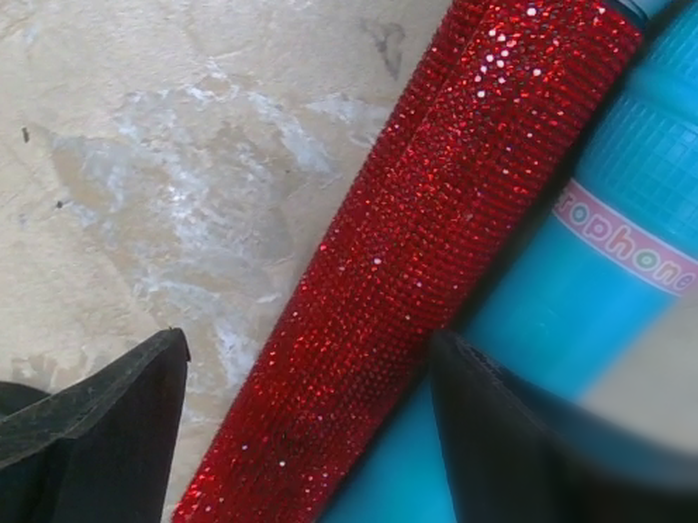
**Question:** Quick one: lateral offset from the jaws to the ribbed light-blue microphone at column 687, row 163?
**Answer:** right by 76 millimeters

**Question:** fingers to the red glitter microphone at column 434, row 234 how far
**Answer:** ~47 millimeters

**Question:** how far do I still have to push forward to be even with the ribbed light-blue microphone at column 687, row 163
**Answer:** ~14 millimeters

